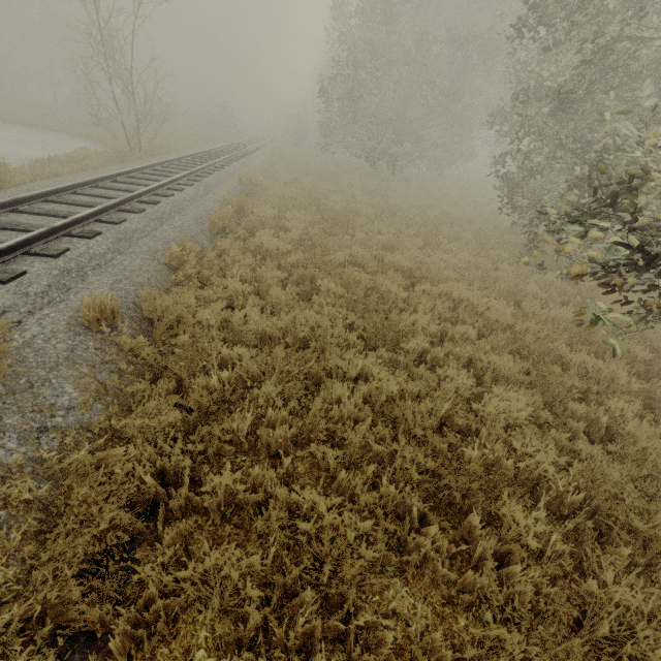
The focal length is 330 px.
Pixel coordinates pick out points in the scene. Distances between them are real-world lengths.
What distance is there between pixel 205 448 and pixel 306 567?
1.46 m

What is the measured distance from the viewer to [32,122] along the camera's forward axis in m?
23.7

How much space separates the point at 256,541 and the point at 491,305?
5790 millimetres

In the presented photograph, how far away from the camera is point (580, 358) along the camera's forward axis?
5.38 m

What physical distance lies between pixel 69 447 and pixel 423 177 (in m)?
30.1

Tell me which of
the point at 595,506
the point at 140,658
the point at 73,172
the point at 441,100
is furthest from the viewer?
the point at 441,100

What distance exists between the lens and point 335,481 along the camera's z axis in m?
3.10

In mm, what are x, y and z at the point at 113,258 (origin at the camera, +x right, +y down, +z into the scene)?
(-3800, -1255, 5777)

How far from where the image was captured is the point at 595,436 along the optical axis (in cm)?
441

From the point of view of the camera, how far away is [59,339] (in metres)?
3.79

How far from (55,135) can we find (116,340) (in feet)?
88.7

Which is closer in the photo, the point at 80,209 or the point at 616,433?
the point at 616,433

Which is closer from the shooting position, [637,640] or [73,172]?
[637,640]

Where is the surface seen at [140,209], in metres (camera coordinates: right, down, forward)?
(-4.50, -2.88, 7.84)

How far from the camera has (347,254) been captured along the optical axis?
26.0 feet

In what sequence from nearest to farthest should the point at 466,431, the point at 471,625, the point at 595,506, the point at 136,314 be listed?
the point at 471,625, the point at 595,506, the point at 466,431, the point at 136,314

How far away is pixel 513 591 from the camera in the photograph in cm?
255

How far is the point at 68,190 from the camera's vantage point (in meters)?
8.16

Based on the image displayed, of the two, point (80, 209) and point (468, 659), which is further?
point (80, 209)

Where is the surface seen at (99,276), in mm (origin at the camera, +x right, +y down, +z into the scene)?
(-3626, -852, 5191)

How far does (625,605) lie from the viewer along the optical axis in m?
2.44
